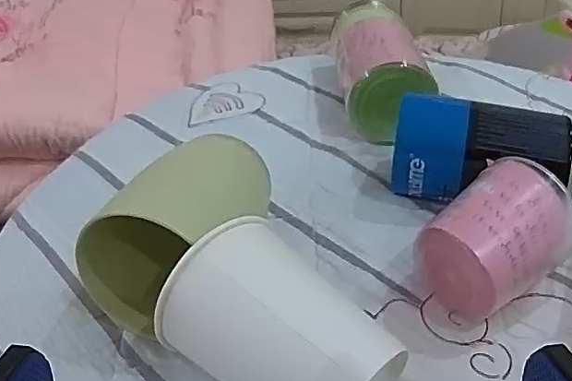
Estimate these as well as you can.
Rotate this image 180 degrees: would the pink plastic cup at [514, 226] then appear lower than the blue cap at [432, 131]?
no
With y growing downward, would a filter keeping objects whose y is greater than the y of the pink plastic cup keep the blue cap at [432, 131]?
no
